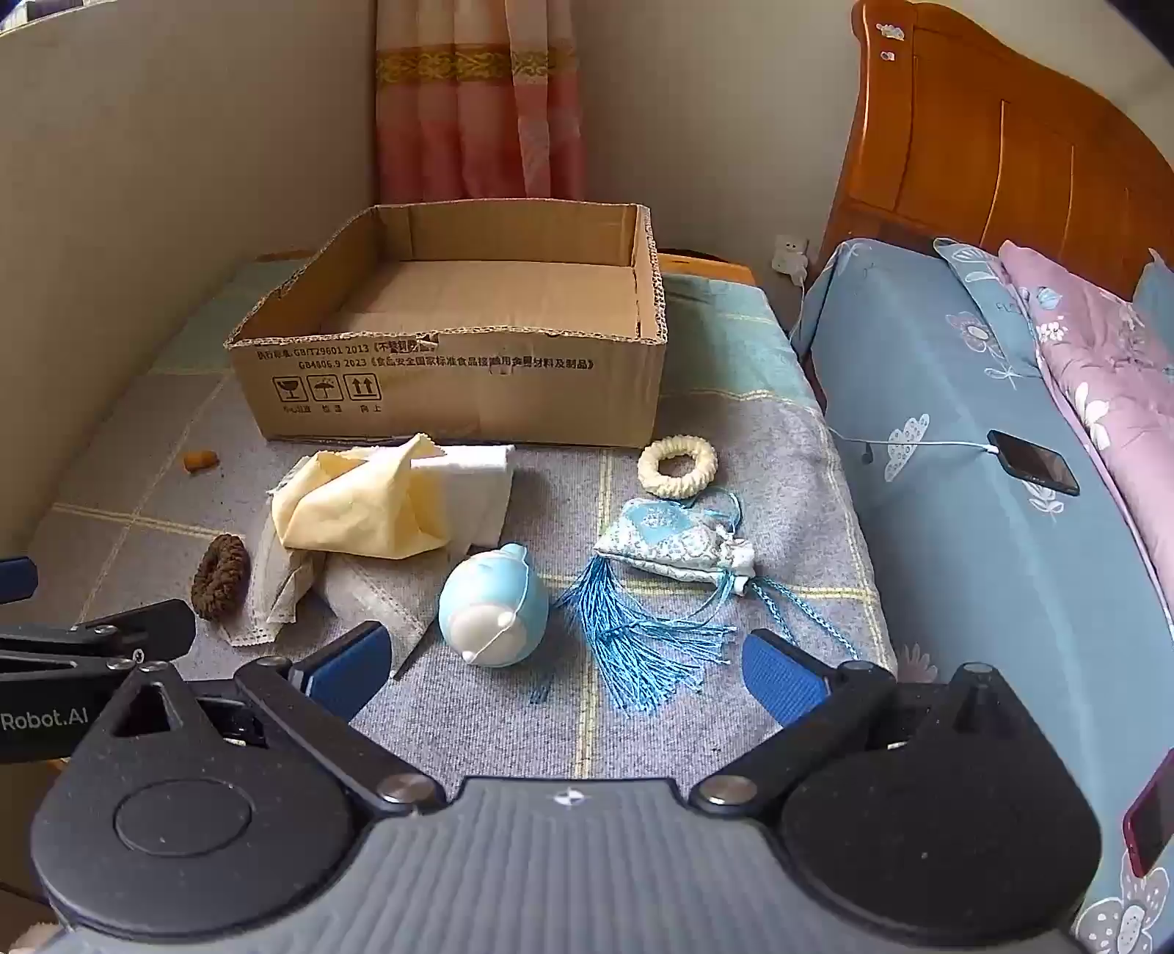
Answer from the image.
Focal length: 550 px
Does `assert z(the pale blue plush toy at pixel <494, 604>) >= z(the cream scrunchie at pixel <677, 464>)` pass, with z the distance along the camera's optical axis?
no
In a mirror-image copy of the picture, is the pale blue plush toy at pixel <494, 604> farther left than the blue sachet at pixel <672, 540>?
no
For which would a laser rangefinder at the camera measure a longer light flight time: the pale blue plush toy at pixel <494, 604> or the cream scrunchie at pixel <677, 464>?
the cream scrunchie
